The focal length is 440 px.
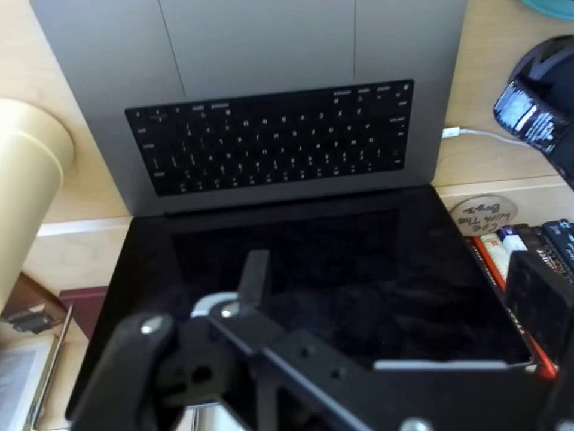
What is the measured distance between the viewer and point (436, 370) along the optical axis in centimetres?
9.4

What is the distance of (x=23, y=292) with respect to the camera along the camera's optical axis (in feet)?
1.805

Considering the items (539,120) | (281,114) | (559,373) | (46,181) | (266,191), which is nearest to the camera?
(559,373)

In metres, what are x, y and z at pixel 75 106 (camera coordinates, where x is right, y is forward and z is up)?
(-0.194, 0.413, 0.100)

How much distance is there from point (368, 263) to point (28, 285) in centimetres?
41.7

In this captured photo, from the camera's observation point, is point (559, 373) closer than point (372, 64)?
Yes

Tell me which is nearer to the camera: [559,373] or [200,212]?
[559,373]

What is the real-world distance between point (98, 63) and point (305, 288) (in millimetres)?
265

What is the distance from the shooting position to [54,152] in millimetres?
396

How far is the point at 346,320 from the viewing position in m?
0.369

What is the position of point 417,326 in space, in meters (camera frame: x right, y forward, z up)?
(0.108, 0.359, -0.092)

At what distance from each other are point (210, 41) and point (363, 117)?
16.2 centimetres

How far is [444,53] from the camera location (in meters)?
0.397

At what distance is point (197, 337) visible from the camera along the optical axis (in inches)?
4.45

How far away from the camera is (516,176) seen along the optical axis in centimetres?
52.2

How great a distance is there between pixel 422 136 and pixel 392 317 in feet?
0.659

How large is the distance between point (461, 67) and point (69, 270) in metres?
0.507

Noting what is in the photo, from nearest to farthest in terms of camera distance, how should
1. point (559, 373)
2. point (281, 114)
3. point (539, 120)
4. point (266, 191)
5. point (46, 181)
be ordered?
point (559, 373)
point (539, 120)
point (46, 181)
point (281, 114)
point (266, 191)

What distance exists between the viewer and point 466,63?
1.360 ft

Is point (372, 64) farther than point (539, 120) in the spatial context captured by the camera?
Yes

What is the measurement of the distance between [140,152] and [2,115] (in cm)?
11.6

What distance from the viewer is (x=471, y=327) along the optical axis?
354mm

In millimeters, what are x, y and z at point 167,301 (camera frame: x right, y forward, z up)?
(-108, 402, -78)
